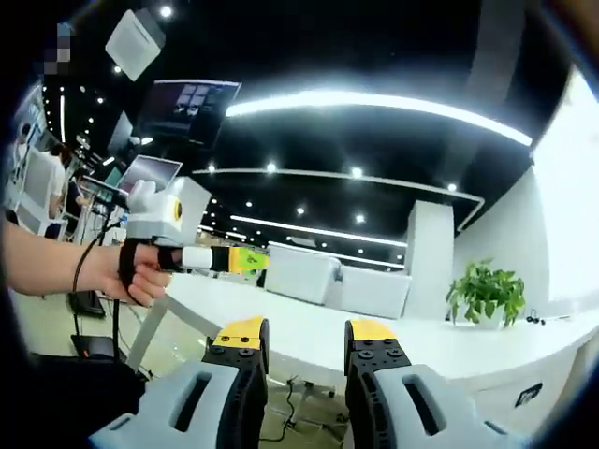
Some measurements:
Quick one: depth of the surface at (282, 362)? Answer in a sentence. In this image, the depth of the surface at (282, 362) is roughly 0.6 feet.
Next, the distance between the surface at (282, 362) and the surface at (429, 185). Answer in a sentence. The direct distance between the surface at (282, 362) and the surface at (429, 185) works out to 11.7 feet.
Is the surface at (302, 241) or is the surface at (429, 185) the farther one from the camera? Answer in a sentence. For the surface at (302, 241) versus the surface at (429, 185), the deeper object is the surface at (302, 241).
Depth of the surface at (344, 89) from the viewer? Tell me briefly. The depth of the surface at (344, 89) is 6.4 feet.
